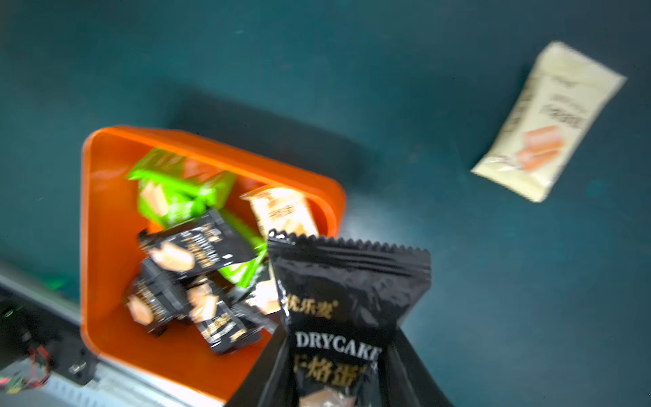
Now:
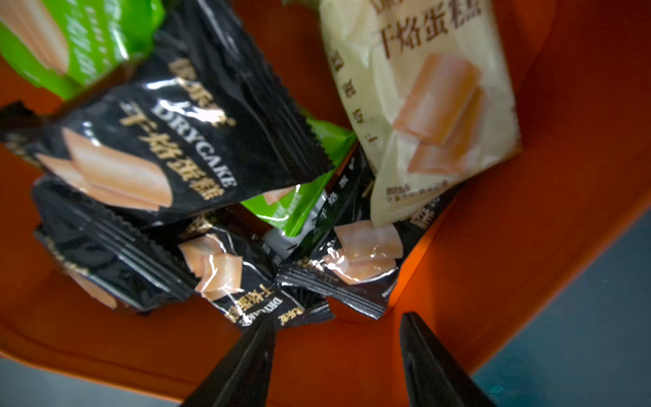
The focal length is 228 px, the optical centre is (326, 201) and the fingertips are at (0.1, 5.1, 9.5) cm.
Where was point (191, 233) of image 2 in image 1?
[195, 284]
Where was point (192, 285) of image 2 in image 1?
[188, 310]
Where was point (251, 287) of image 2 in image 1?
[219, 315]
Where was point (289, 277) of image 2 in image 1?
[240, 310]
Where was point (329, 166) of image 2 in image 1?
[257, 254]
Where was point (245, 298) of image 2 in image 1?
[216, 322]
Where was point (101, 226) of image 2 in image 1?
[161, 277]
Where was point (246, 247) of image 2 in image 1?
[220, 293]
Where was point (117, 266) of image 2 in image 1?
[161, 296]
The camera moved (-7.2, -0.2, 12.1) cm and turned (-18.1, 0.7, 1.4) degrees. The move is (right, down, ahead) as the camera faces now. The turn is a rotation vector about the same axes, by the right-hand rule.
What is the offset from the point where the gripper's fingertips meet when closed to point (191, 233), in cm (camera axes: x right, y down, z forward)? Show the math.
Same point in image 1: (195, 284)
Lens distortion: small, but non-square pixels can throw off triangulation
Depth ≈ 9.6 cm
Right of the camera = (x − centre x) × depth / focal length = (191 − 326) × 9.6 / 228 = -5.7 cm
Down from the camera = (y − centre y) × depth / focal length = (233 − 201) × 9.6 / 228 = 1.3 cm
Offset = (right, down, depth) − fingertips = (-5.7, 1.3, 9.6) − (0.1, 5.1, 9.5) = (-5.8, -3.8, 0.1) cm
Would closing now pinch that exact spot? no
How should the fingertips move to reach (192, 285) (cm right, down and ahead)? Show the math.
Same point in image 1: (188, 310)
Lens distortion: small, but non-square pixels can throw off triangulation
Depth ≈ 9.5 cm
Right of the camera ≈ -5.6 cm
Down from the camera ≈ 3.3 cm
Offset = (right, down, depth) − fingertips = (-5.6, 3.3, 9.5) − (0.1, 5.1, 9.5) = (-5.7, -1.8, 0.0) cm
Would closing now pinch that exact spot? no
